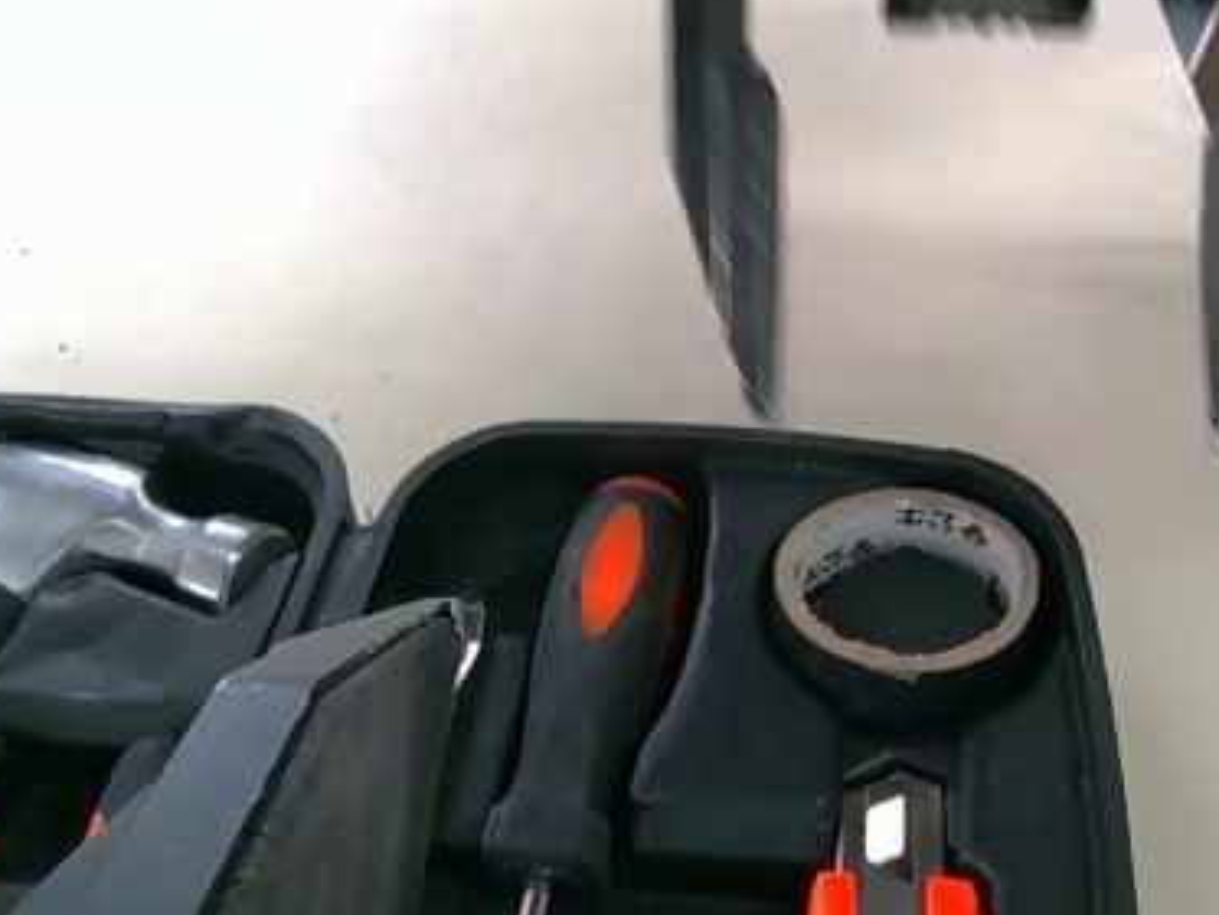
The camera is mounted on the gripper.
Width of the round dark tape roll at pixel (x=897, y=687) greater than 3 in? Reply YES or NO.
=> NO
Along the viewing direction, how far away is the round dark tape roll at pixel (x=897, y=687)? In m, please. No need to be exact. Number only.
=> 0.23
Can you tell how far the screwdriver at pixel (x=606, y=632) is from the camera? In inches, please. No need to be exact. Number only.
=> 9
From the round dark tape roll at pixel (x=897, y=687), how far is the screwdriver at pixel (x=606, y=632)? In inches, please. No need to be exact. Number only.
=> 2
